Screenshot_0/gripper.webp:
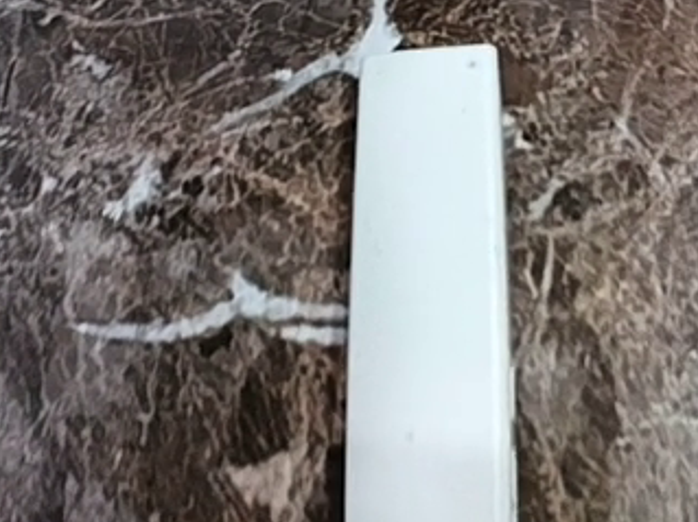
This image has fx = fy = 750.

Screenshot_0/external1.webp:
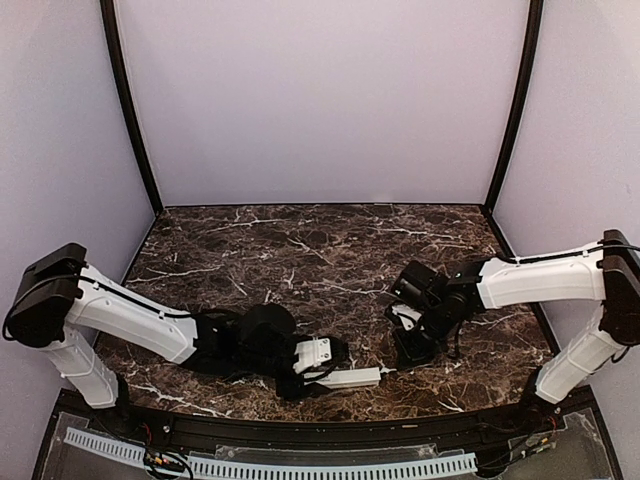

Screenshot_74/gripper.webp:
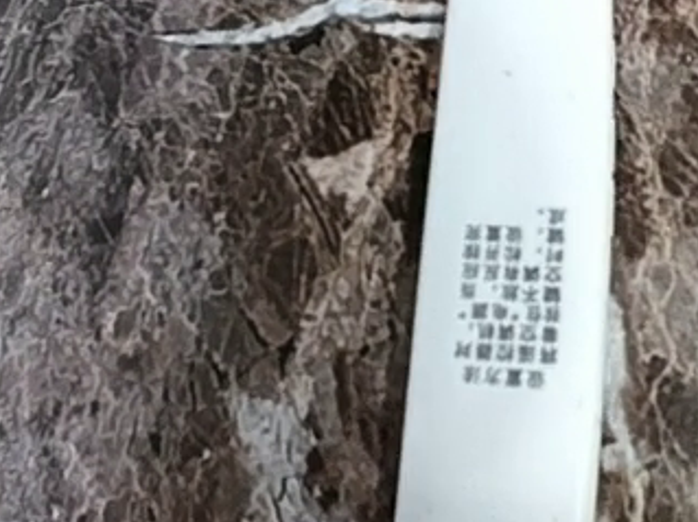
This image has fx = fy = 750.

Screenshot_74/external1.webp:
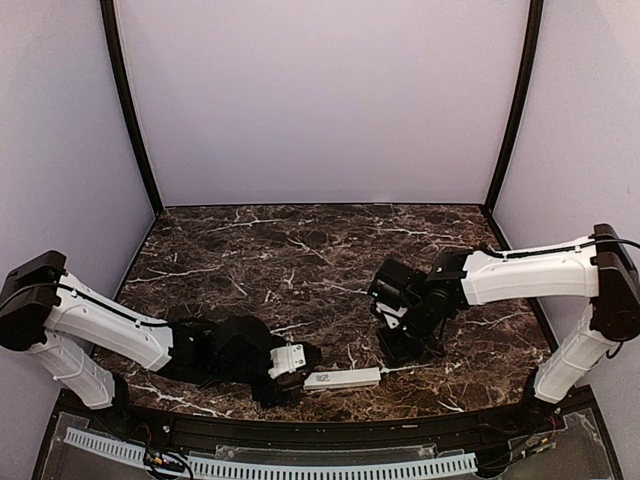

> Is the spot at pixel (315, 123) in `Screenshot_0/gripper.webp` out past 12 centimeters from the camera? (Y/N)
Y
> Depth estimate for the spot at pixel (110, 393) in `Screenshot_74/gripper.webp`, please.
15.4 centimeters
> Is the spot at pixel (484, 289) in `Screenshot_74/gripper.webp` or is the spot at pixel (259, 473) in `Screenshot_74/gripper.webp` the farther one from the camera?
the spot at pixel (259, 473) in `Screenshot_74/gripper.webp`
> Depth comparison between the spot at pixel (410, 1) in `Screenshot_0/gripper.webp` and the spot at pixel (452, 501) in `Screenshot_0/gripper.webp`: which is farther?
the spot at pixel (410, 1) in `Screenshot_0/gripper.webp`
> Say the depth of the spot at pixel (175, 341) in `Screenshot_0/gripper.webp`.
17.0 centimeters
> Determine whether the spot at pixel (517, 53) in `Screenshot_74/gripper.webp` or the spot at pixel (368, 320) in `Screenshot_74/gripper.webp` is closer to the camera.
the spot at pixel (517, 53) in `Screenshot_74/gripper.webp`
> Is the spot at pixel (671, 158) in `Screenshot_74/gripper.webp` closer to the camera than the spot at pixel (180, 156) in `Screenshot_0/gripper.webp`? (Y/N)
Y
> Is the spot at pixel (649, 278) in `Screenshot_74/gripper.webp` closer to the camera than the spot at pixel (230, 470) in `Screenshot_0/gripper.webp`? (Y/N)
Y
